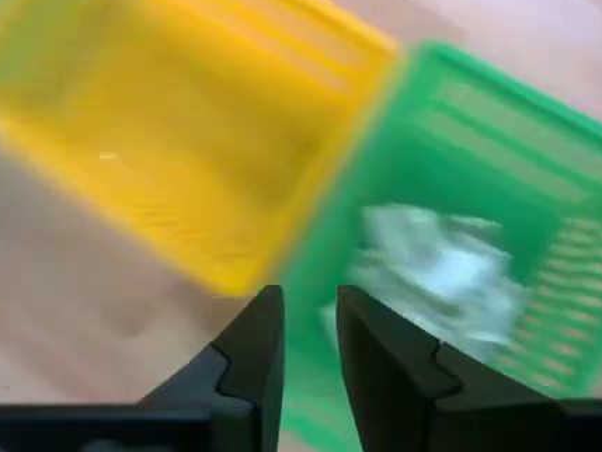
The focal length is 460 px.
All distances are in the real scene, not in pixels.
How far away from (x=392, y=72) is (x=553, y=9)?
11.8 cm

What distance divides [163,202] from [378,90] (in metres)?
0.116

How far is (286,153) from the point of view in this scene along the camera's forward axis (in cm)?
22.5

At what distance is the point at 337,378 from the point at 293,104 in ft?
0.435

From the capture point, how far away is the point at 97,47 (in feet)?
0.750

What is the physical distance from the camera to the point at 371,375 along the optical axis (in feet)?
0.276

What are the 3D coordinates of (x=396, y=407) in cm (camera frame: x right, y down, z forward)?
(1.5, 2.9, 7.4)

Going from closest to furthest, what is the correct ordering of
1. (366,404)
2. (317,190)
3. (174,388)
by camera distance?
(174,388)
(366,404)
(317,190)

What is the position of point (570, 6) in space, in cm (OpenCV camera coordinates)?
(13.2, -10.8, 23.1)

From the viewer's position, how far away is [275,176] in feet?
0.735

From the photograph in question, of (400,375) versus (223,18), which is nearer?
(400,375)

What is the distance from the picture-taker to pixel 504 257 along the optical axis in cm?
21.8

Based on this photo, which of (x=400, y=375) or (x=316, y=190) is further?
(x=316, y=190)

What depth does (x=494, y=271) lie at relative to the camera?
0.690 feet

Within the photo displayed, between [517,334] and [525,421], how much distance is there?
18.0cm

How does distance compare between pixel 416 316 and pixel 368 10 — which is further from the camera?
pixel 368 10

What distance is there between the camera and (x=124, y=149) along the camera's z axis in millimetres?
227

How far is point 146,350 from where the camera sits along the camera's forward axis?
0.221 meters

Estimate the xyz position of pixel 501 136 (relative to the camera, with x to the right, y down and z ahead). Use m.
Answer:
(0.085, -0.038, 0.198)

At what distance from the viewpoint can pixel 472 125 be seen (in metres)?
0.201

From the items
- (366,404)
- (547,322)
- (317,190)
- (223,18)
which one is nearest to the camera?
(366,404)

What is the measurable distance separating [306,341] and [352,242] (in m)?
0.052

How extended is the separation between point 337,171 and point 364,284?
0.069 meters
